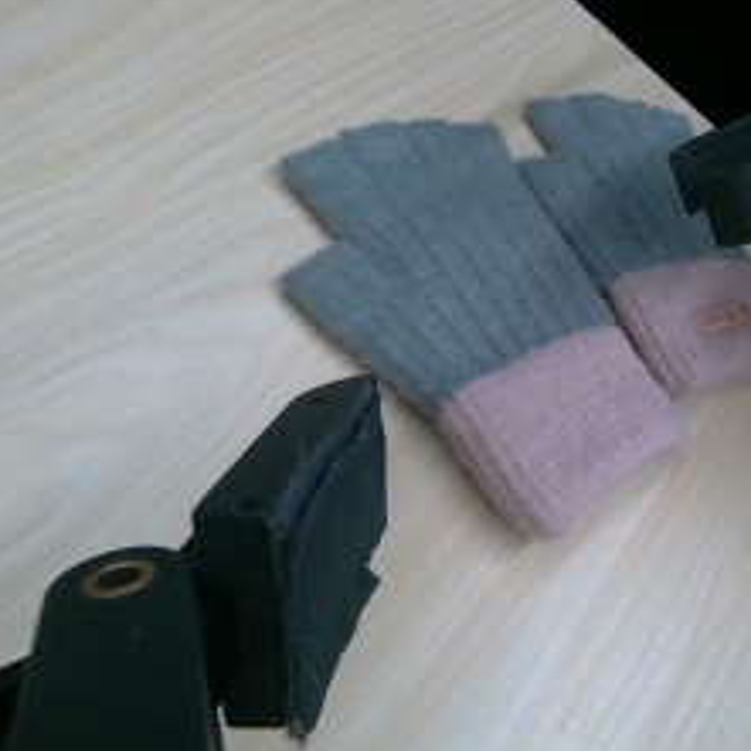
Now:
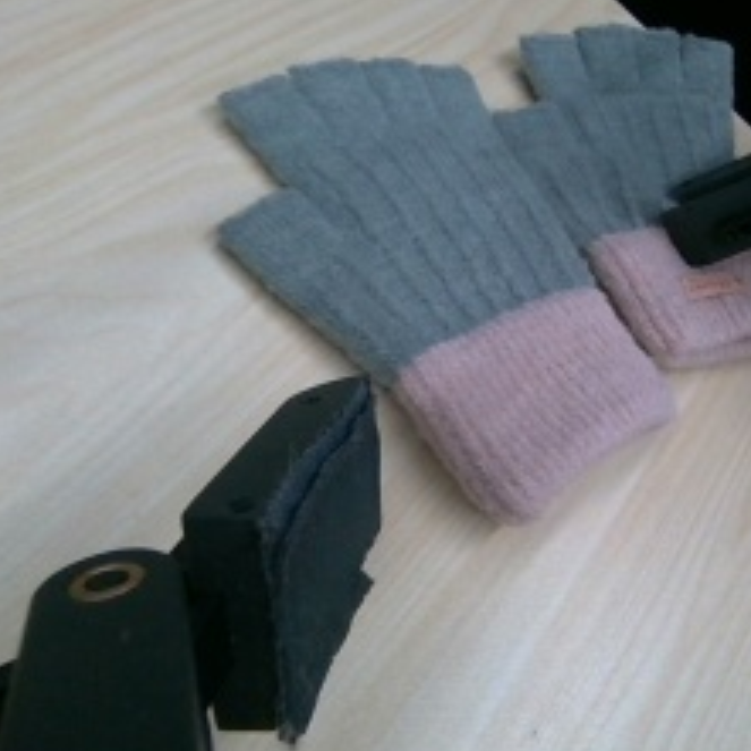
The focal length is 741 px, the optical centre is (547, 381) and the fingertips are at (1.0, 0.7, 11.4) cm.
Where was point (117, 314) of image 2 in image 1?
[199, 356]
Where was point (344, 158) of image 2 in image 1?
[389, 211]
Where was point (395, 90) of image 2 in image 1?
[433, 147]
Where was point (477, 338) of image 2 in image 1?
[509, 373]
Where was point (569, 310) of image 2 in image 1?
[590, 347]
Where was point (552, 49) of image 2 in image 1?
[555, 110]
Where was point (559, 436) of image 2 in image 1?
[582, 461]
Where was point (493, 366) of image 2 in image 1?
[523, 399]
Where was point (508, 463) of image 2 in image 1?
[537, 486]
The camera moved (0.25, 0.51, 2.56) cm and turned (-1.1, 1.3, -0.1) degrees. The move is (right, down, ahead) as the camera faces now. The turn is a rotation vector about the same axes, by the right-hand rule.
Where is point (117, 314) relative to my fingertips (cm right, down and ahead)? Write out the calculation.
Same point in image 1: (199, 356)
Lens distortion: small
With the camera's turn undone = (199, 356) rotated by (1.1, -1.3, 0.1) degrees = (178, 341)
Disparity in x = 178 − 117 = 61 px
Pixels from centre = 178 − 547 = -369 px
Depth = (focal length × move right − pixels from centre × move ahead) / disparity = (741 × 0.25 − (-369) × 2.56) / 61 = (185.25 − (-944.64)) / 61 = 1129.89 / 61 = 18.5 cm
Right of the camera ≈ -10.9 cm
Down from the camera ≈ -1.7 cm
Offset = (right, down, depth) − fingertips = (-10.9, -1.7, 18.5) − (1.0, 0.7, 11.4) = (-11.9, -2.4, 7.1) cm
Between the fingers? no
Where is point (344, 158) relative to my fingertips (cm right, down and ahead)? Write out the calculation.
Same point in image 1: (389, 211)
Lens distortion: small
With the camera's turn undone = (389, 211) rotated by (1.1, -1.3, 0.1) degrees = (371, 195)
Disparity in y = 195 − 158 = 37 px
Pixels from centre = 195 − 381 = -186 px
Depth = (focal length × move down − pixels from centre × move ahead) / disparity = (741 × 0.51 − (-186) × 2.56) / 37 = (377.91 − (-476.16)) / 37 = 854.07 / 37 = 23.1 cm
Right of the camera = (x − centre x) × depth / focal length = (344 − 547) × 23.1 / 741 = -6.3 cm
Down from the camera = (y − centre y) × depth / focal length = (158 − 381) × 23.1 / 741 = -7.0 cm
Offset = (right, down, depth) − fingertips = (-6.3, -7.0, 23.1) − (1.0, 0.7, 11.4) = (-7.3, -7.7, 11.7) cm
Between the fingers? no
